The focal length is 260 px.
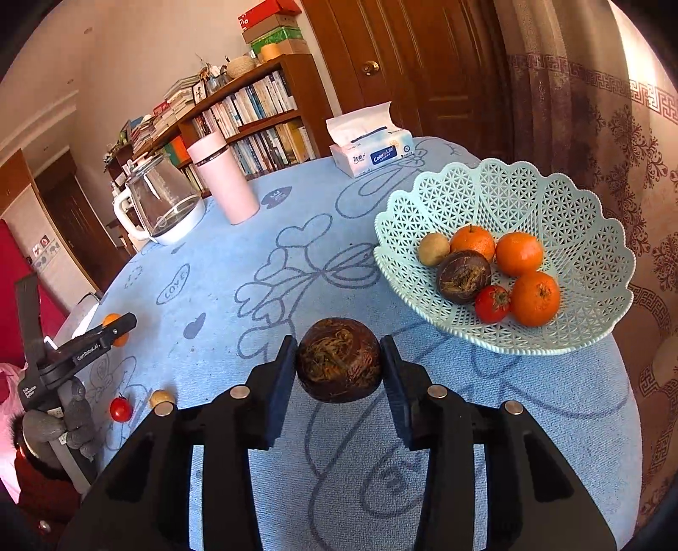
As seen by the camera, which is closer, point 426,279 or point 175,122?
point 426,279

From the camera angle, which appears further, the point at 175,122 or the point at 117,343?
the point at 175,122

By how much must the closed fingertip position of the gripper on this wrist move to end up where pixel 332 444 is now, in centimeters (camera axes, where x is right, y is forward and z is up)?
(-0.4, 1.0, -6.8)

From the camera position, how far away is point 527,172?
0.639ft

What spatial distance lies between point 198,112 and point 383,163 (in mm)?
1300

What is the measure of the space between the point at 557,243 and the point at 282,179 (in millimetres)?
486

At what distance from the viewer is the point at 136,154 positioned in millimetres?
1401

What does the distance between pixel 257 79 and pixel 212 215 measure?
0.88 meters

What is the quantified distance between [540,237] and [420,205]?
0.414 feet

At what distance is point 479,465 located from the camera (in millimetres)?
101

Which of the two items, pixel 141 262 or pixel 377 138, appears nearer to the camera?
pixel 377 138

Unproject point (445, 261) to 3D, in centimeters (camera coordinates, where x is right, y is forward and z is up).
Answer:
(7.8, 17.6, 1.1)

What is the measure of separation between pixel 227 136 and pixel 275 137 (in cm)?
31.9

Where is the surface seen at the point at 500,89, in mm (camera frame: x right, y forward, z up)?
(670, 692, 768)

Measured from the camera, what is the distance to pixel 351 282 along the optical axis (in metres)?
0.24

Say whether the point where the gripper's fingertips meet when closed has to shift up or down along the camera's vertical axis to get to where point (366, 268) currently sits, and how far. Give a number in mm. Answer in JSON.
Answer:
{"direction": "up", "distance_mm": 45}

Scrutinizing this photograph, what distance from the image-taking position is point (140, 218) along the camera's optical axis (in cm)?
45.6

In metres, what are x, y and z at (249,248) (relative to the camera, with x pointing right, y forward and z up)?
(-0.120, 0.344, 0.040)

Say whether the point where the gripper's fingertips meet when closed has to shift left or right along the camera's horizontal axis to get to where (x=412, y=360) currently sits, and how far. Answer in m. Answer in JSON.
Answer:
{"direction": "right", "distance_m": 0.051}

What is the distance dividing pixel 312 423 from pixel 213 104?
4.892 feet

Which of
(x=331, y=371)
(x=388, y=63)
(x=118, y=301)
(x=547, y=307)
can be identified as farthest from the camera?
(x=388, y=63)

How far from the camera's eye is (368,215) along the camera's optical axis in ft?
1.01

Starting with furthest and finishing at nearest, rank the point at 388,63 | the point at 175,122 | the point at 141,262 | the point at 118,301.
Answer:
the point at 175,122 → the point at 388,63 → the point at 141,262 → the point at 118,301

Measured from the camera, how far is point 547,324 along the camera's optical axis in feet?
0.45

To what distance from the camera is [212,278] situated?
32.2 cm

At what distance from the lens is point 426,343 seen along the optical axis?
172mm

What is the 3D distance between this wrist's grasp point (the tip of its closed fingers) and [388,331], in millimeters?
71
